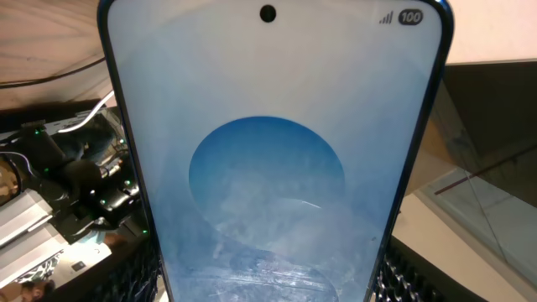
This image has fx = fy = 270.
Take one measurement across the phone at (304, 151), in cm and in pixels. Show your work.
Real size ≈ 7.5 cm
Opposite edges: (131, 151), (416, 151)
Size in pixels = 416 − 131 = 285 px
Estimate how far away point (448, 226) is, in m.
2.845
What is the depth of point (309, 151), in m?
0.070
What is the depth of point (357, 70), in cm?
6.2
